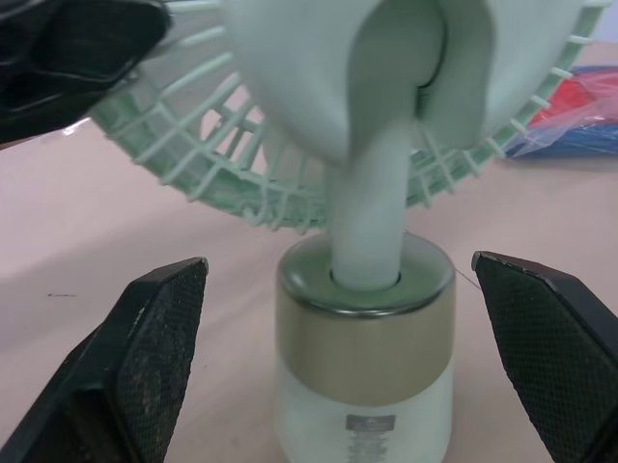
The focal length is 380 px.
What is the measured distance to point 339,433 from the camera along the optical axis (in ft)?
0.396

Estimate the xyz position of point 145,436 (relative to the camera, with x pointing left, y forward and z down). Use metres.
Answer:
(0.027, 0.062, 0.033)

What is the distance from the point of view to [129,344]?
0.194 ft

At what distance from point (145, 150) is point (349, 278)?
0.062 m

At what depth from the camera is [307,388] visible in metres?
0.121

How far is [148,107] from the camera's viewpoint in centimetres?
8.0

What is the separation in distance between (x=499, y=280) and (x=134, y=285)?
0.259ft

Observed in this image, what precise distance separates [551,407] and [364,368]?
0.051 meters

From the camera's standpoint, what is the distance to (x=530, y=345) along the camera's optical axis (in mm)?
75

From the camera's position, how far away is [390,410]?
0.382ft

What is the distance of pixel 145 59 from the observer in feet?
0.230

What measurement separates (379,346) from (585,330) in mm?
55

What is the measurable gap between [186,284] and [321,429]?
0.073 m

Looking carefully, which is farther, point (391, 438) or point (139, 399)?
point (391, 438)

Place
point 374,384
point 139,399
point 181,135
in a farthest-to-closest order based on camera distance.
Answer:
point 374,384 > point 181,135 > point 139,399

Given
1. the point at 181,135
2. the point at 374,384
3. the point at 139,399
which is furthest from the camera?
the point at 374,384

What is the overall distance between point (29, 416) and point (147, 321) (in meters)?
0.020

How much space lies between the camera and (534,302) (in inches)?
2.89

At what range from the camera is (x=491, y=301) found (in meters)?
0.092

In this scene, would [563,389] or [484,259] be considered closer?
[563,389]

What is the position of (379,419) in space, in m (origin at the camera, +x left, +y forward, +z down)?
(-0.022, 0.117, 0.057)

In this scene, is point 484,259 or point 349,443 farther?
point 349,443

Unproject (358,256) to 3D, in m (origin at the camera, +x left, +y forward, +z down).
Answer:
(-0.013, 0.100, 0.006)
